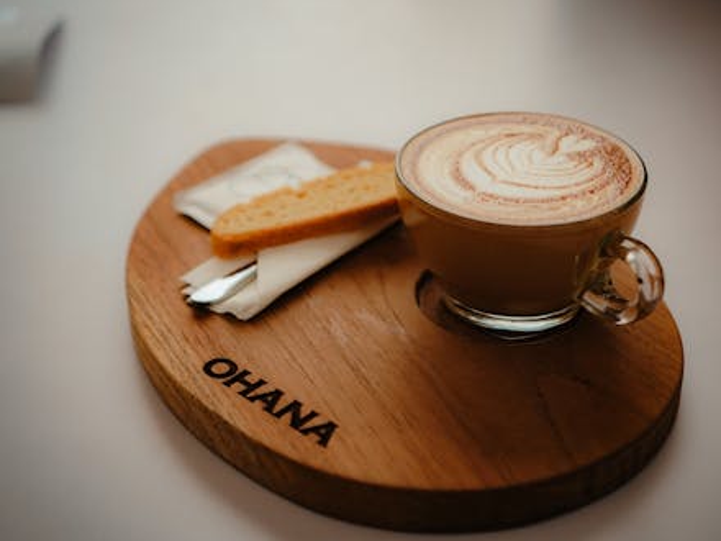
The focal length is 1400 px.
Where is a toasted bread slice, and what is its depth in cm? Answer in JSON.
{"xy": [307, 210], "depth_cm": 61.7}
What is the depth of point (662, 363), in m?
0.542
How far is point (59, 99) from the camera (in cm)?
81.0
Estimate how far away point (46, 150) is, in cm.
74.9
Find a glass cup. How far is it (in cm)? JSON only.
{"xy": [531, 258], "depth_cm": 52.7}
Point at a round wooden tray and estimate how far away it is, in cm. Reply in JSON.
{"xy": [397, 386], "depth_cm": 53.0}
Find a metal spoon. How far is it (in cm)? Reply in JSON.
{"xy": [222, 287], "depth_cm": 58.1}
